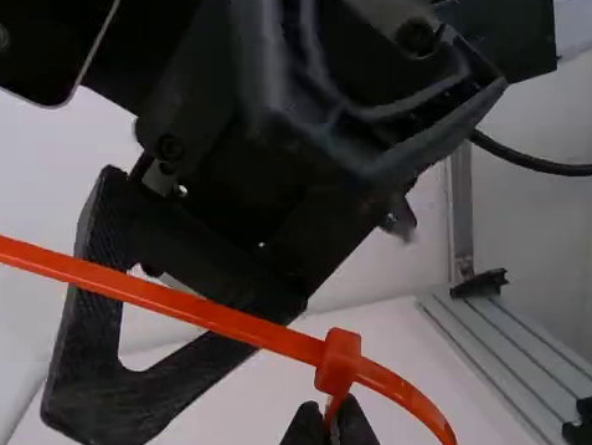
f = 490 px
So how far away from us is point column 57, row 177 in this picture?
Options: 0.38 metres | 0.19 metres | 0.79 metres | 0.09 metres
0.79 metres
In three-dimensional space, how far apart are point column 246, row 301 and point column 565, row 26?
Options: 0.32 metres | 0.08 metres | 0.13 metres | 0.20 metres
0.20 metres
Say the depth of point column 365, row 348.
Options: 1.46 metres | 0.42 metres | 0.79 metres | 2.72 metres
0.79 metres
What's the distance from my viewpoint to point column 88, row 271?
Options: 0.14 metres | 0.09 metres | 0.35 metres | 0.22 metres
0.09 metres
Where along the depth axis is point column 572, row 88, counting from the camera?
Options: 0.41 metres | 0.85 metres
0.85 metres
How much distance separates the camera from point column 88, row 231?
Options: 0.11 metres | 0.03 metres | 0.06 metres | 0.02 metres
0.11 metres
